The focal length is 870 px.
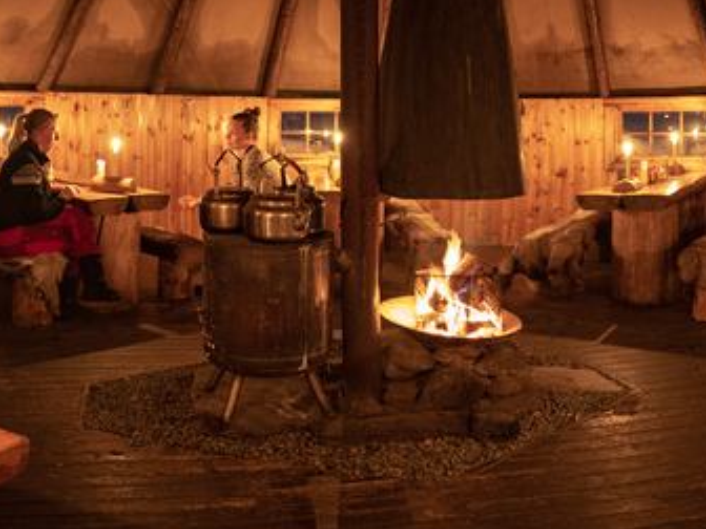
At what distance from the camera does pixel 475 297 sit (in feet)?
20.8

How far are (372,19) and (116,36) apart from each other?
640 cm

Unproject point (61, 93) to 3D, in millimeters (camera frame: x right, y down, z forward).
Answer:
(-3505, -2082, 10497)

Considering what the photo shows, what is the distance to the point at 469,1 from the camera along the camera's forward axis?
4.55m

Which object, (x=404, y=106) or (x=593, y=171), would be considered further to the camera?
(x=593, y=171)

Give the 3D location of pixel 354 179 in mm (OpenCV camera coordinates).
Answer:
(11, -488, 4900)

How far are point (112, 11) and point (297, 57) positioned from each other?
239cm

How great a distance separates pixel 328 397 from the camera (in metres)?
5.31

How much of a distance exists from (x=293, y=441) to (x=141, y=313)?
136 inches

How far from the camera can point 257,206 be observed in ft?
15.4

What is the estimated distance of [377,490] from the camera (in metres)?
4.38

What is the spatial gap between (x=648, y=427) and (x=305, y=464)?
6.84 ft

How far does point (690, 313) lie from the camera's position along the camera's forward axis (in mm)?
7985

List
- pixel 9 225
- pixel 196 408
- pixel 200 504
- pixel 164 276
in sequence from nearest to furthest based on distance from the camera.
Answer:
pixel 200 504 → pixel 196 408 → pixel 9 225 → pixel 164 276

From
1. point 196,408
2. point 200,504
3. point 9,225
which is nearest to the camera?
point 200,504

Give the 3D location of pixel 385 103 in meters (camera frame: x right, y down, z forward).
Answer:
(0.19, -0.92, 4.89)

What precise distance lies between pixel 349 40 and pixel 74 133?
674 cm

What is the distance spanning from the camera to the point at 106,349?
268 inches

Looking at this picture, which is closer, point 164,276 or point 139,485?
point 139,485

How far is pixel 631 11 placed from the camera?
391 inches

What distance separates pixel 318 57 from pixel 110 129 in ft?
9.09

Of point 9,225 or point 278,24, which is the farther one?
point 278,24

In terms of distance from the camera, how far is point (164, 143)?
11039 millimetres
